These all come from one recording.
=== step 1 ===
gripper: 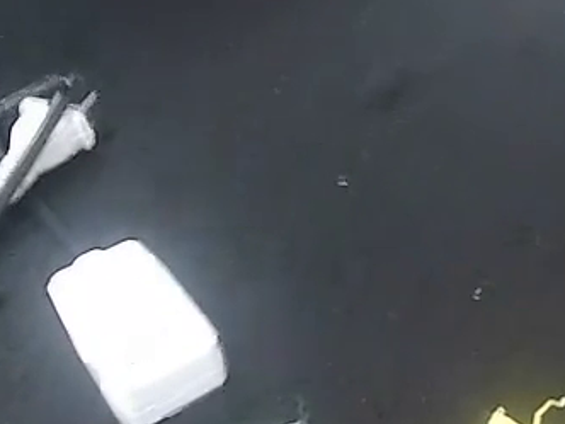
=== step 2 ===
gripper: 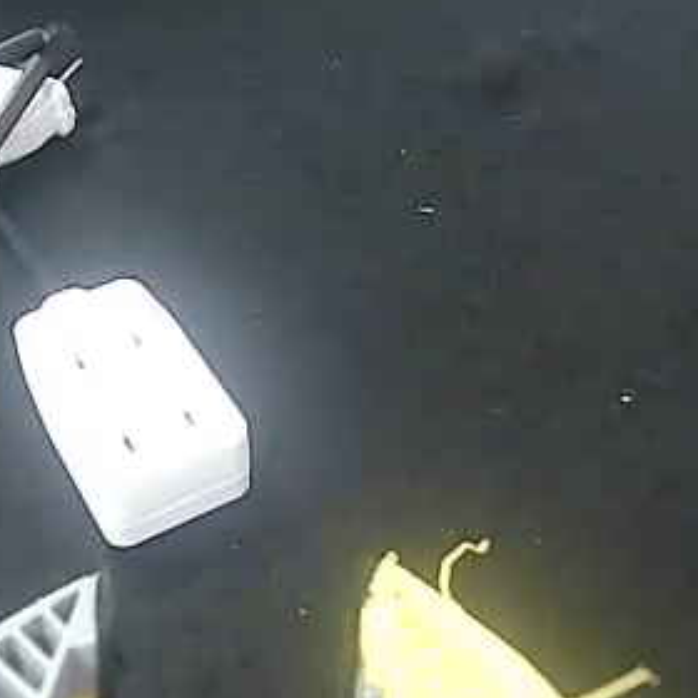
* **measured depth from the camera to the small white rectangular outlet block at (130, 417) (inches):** 8
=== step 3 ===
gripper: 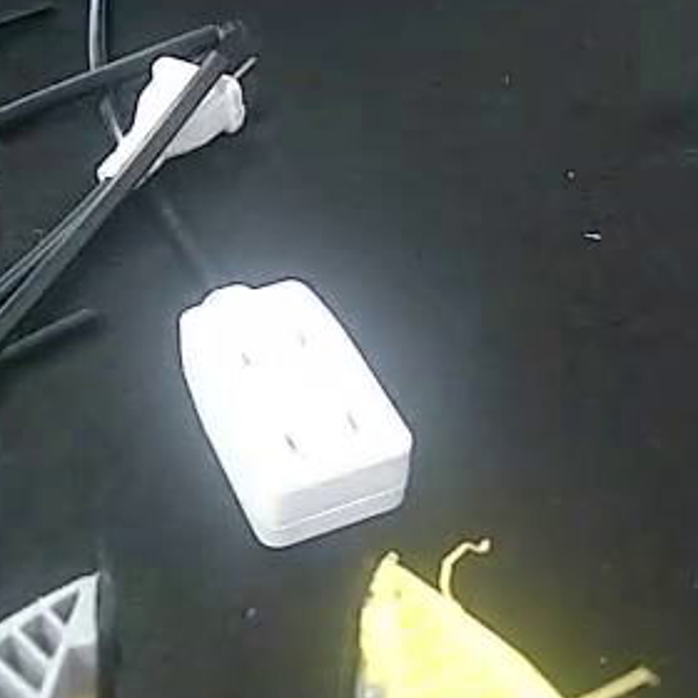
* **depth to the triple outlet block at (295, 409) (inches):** 8
